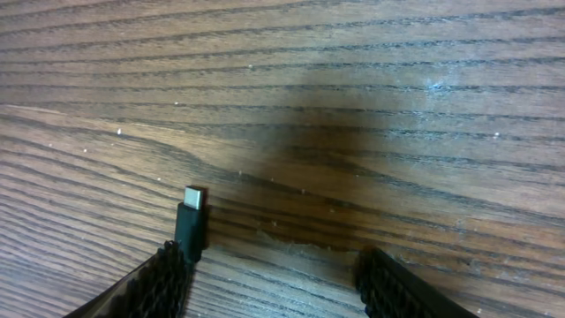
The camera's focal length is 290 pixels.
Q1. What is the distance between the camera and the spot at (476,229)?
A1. 91 mm

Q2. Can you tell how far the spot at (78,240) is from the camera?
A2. 127 mm

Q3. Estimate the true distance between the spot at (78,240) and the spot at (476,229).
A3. 158 mm

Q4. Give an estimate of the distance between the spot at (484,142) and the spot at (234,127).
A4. 83 mm

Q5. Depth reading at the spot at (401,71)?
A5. 93 mm

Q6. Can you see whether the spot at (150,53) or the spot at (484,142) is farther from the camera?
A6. the spot at (150,53)

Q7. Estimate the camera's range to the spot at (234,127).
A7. 107 mm

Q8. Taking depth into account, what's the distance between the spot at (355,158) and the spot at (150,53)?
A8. 88 mm

